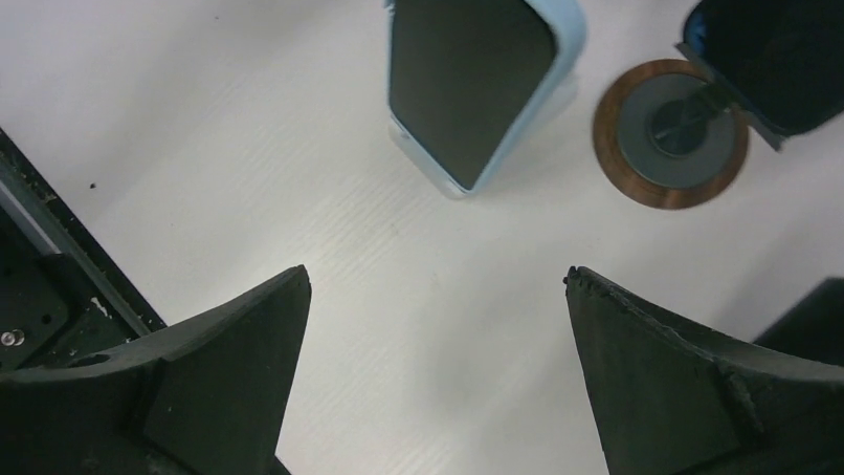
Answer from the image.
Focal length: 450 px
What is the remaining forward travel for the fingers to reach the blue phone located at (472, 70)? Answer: Around 6.7 cm to go.
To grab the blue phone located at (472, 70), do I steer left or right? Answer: Pretty sure it's right.
